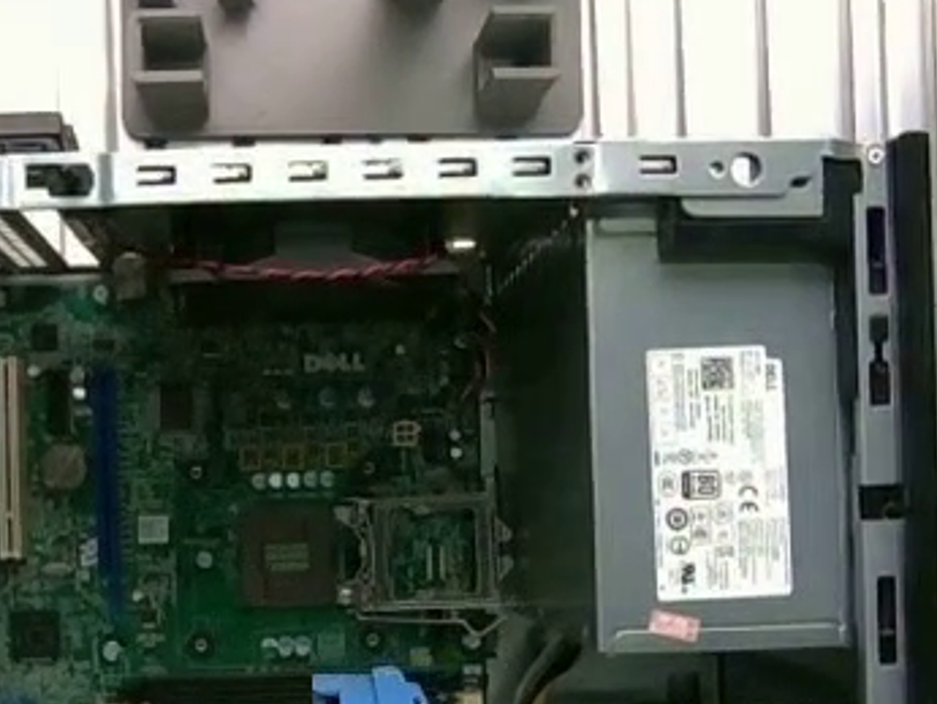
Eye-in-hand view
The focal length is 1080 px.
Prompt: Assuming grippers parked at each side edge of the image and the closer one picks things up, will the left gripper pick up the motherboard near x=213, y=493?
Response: yes

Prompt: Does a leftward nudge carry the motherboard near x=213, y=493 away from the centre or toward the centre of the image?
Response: away from the centre

